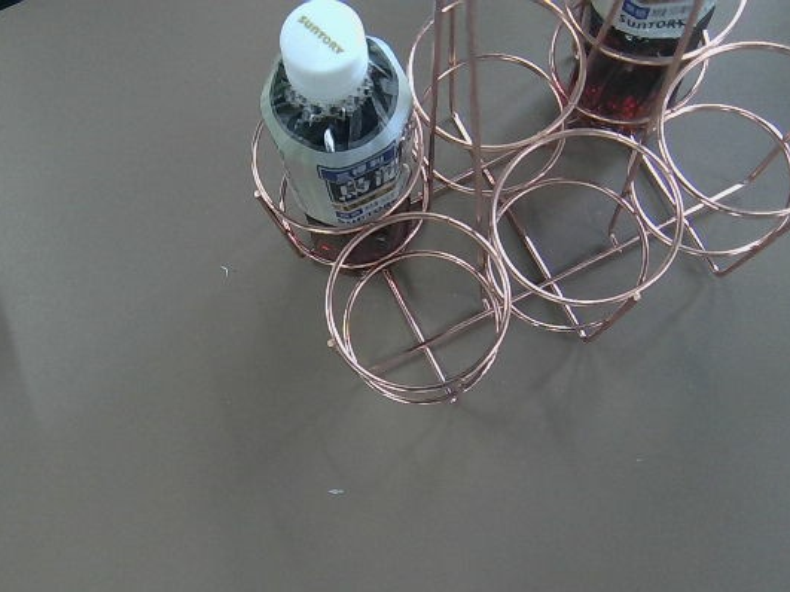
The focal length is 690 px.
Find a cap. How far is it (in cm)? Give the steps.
Position in the image: (323, 40)
Opposite edges: (281, 52), (366, 52)
Apparent size = 366 - 281 = 85 px
True size ≈ 2.9 cm
Distance = focal length · true size / apparent size = 690 · 2.9 / 85 = 23.5 cm
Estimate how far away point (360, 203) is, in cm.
31.5
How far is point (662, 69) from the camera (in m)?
0.365
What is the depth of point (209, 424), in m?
0.446
